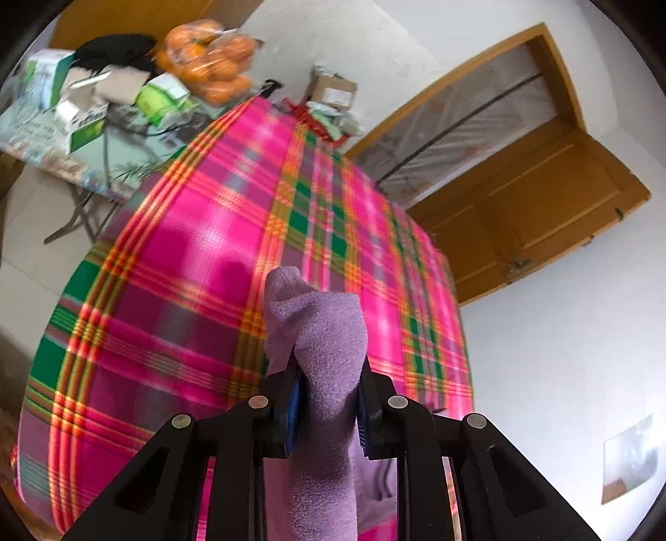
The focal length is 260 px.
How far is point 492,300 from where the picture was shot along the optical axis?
1.396m

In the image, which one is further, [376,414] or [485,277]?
[485,277]

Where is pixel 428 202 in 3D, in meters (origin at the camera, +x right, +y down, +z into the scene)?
(0.784, -0.677, 1.903)

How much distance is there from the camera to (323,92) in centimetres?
95.5

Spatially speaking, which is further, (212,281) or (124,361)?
(212,281)

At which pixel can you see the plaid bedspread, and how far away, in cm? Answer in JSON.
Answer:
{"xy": [200, 258], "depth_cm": 23.0}

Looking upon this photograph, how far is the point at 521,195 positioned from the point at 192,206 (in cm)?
171.3

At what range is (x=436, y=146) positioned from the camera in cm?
156.4

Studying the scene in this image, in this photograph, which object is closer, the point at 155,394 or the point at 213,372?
the point at 155,394

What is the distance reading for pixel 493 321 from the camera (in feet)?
4.399

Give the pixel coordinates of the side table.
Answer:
(46, 154)

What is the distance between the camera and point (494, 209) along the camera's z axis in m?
1.350

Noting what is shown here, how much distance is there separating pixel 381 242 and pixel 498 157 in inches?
68.83

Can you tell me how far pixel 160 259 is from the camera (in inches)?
7.79

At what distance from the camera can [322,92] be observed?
954mm

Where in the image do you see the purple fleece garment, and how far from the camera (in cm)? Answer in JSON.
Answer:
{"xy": [321, 346], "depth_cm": 10.2}

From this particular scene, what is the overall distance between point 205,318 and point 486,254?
4.894ft

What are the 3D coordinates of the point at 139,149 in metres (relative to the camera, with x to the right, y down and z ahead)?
(-0.361, -0.256, 0.328)

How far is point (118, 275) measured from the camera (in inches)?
6.46

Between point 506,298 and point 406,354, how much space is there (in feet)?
4.346
